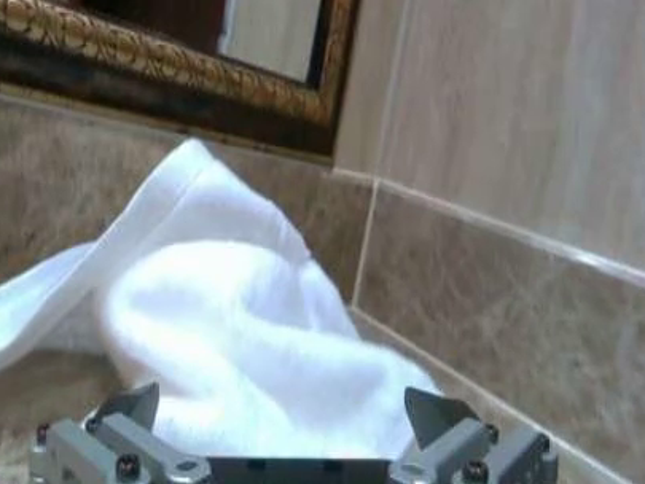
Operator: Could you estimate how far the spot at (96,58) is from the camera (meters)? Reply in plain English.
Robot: The range from the camera to the spot at (96,58) is 0.352 m.
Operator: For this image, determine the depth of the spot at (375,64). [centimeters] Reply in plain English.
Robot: The z-distance from the camera to the spot at (375,64) is 58.4 cm.
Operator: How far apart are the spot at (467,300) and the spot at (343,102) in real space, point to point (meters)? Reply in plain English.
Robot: Taking depth into account, the spot at (467,300) and the spot at (343,102) are 0.187 m apart.
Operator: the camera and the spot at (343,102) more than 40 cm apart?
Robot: yep
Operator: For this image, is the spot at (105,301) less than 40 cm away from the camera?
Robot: yep
